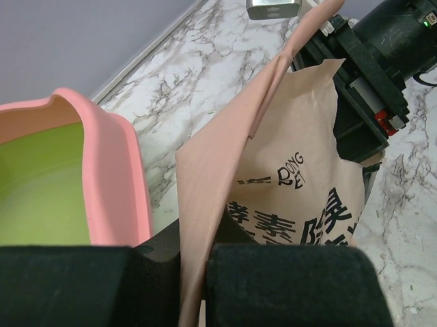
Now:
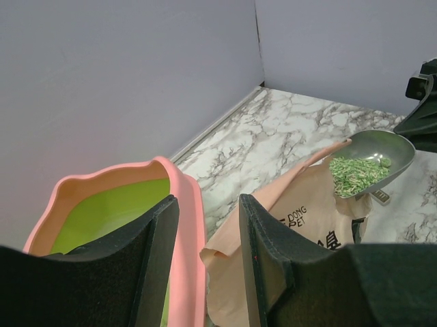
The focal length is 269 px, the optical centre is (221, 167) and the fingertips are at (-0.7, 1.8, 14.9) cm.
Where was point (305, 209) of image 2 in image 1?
[301, 157]
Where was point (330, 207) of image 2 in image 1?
[333, 152]
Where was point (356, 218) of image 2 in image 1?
[366, 165]
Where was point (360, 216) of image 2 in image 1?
[371, 161]
